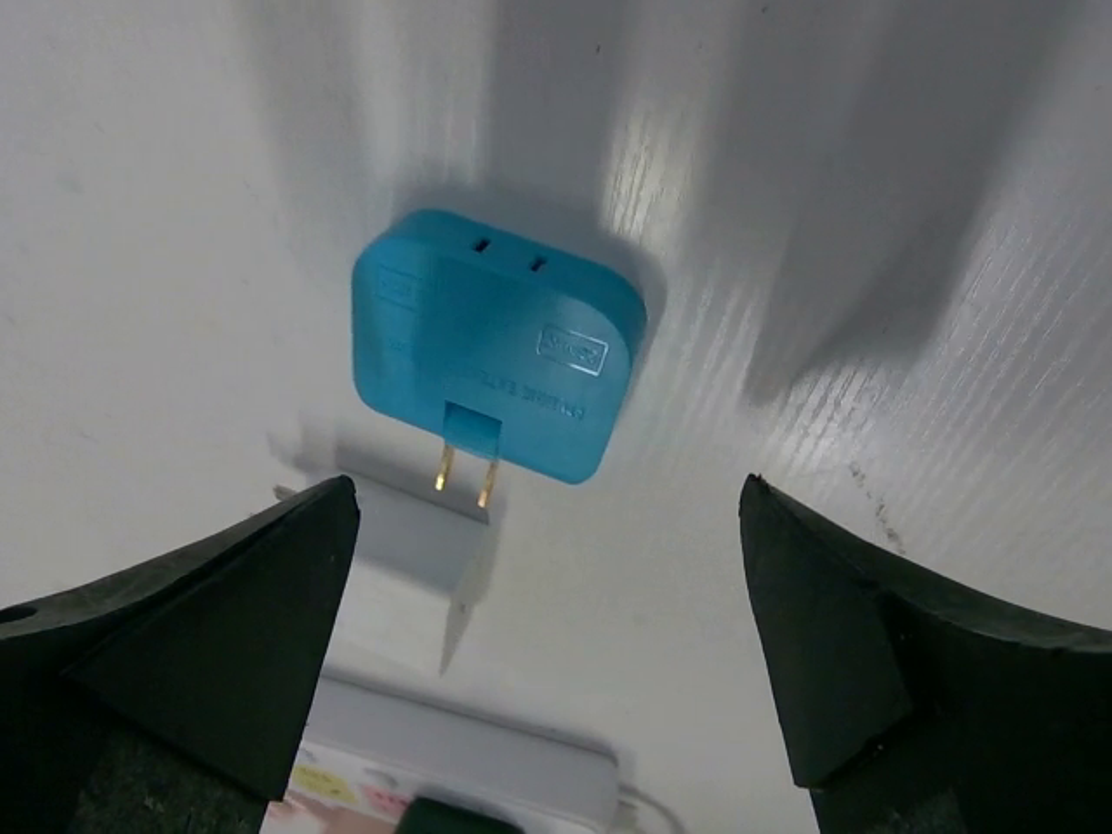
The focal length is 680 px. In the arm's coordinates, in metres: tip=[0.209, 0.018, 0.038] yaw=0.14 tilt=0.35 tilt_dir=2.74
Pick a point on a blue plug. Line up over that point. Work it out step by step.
Blue plug: at (496, 369)
Going straight down, the gripper lands at: (569, 448)
Error right in the picture ≈ -0.016 m
Error up in the picture ≈ 0.019 m
Picture right, in the arm's axes = (cos(yaw), sin(yaw)) = (cos(0.14), sin(0.14)) = (0.990, 0.140)
Picture up, in the arm's axes = (-sin(yaw), cos(yaw)) = (-0.140, 0.990)
Move = error right × picture right + error up × picture up = -0.016 × (0.990, 0.140) + 0.019 × (-0.140, 0.990) = (-0.018, 0.017) m
Target = tip + move = (0.209, 0.018) + (-0.018, 0.017) = (0.191, 0.035) m
Distance to move = √((-0.018)² + 0.017²) = 0.025 m
Lined up to begin with (within 0.02 m)? 0.025 ≥ 0.02, so no
